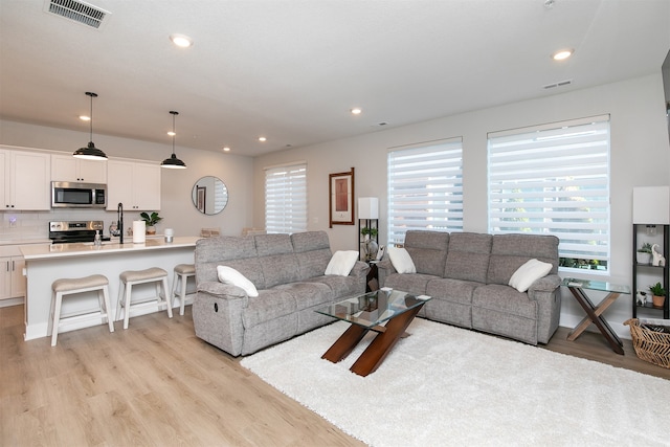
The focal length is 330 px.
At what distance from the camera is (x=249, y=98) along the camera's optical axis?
398cm

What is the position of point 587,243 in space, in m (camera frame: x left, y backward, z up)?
(-2.91, -3.74, -0.23)

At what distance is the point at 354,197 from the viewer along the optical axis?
5.91m

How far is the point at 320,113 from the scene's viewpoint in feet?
15.0

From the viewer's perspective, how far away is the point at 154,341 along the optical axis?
11.0 feet

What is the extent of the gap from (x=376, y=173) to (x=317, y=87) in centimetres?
230

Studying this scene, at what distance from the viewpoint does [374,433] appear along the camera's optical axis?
1.93 meters

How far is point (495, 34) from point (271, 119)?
10.5 ft

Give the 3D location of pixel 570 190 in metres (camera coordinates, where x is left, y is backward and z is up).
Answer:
(-2.76, -3.81, 0.39)

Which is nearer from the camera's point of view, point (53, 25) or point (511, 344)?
point (53, 25)

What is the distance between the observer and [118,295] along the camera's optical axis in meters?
4.05

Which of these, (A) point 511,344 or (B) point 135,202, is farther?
(B) point 135,202

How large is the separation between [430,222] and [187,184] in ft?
16.6

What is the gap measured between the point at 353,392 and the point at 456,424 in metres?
0.72

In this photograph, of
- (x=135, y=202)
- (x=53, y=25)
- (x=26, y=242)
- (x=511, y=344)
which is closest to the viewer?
(x=53, y=25)

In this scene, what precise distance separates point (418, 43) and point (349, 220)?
12.0ft

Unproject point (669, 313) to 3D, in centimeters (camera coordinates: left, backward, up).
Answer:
(-322, -313, -87)

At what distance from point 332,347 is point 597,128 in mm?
3764

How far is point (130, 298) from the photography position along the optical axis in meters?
3.90

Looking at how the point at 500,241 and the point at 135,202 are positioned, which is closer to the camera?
the point at 500,241

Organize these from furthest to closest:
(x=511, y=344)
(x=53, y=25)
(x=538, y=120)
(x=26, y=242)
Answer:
(x=26, y=242) > (x=538, y=120) > (x=511, y=344) > (x=53, y=25)

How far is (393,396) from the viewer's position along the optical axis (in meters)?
2.31

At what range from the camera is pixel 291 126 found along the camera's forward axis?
5.23 meters
